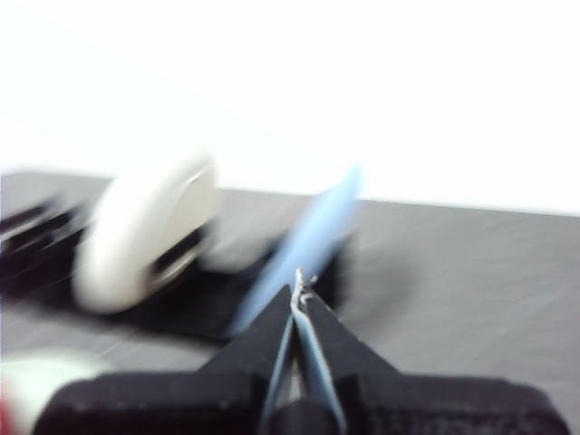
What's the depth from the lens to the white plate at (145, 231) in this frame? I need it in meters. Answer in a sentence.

Measured from the camera, the white plate at (145, 231) is 0.349 meters away.

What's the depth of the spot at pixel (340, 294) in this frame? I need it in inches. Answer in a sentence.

The spot at pixel (340, 294) appears at a camera distance of 18.1 inches.

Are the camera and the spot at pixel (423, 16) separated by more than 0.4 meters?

Yes

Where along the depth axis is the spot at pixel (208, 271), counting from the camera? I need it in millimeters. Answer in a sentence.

Along the camera's viewing axis, the spot at pixel (208, 271) is 486 millimeters out.

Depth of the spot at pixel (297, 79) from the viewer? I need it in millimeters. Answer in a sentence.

The depth of the spot at pixel (297, 79) is 687 millimeters.

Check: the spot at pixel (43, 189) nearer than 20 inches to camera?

No

